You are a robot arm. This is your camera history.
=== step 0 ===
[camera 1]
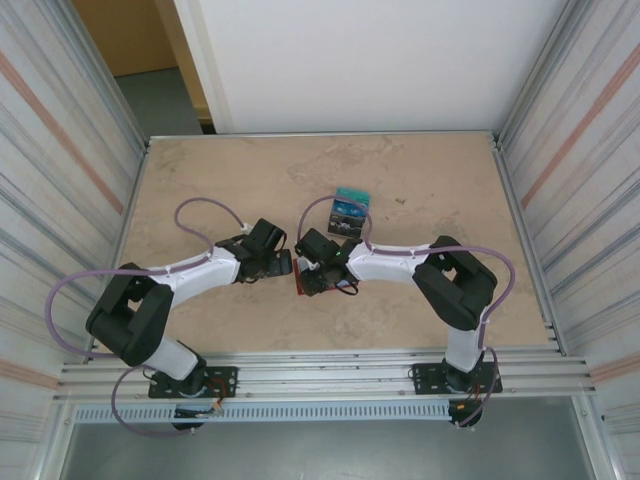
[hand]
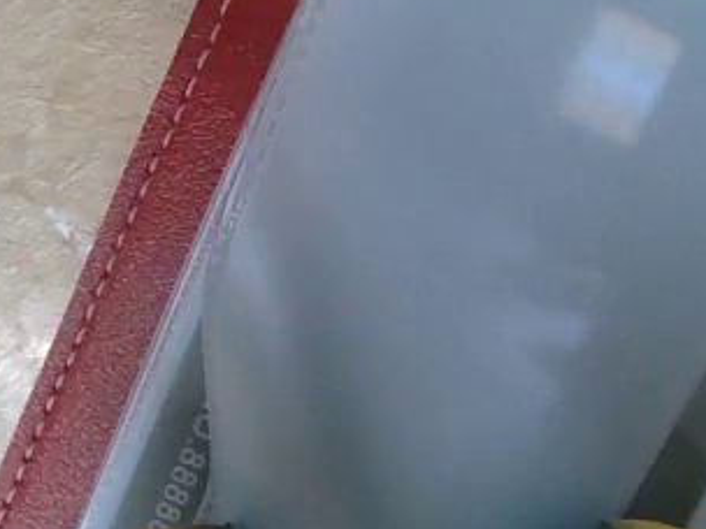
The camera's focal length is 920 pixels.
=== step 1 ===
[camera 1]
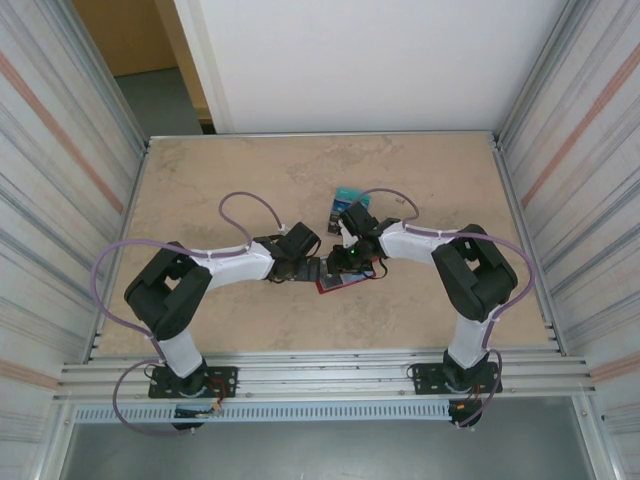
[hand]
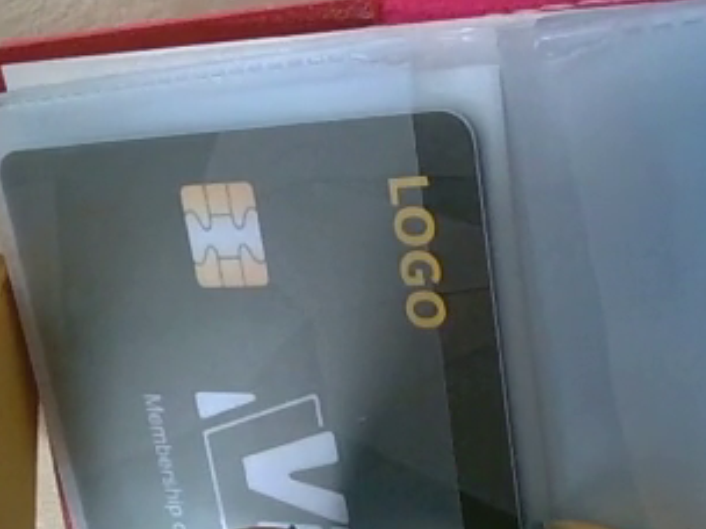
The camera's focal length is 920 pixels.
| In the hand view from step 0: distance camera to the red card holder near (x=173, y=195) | 0.102 meters. |
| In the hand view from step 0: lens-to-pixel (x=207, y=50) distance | 0.100 meters. |
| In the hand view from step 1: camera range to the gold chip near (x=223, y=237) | 0.092 meters. |
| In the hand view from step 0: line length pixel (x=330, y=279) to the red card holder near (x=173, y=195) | 0.022 meters. |
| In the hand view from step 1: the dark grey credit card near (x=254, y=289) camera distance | 0.092 meters. |
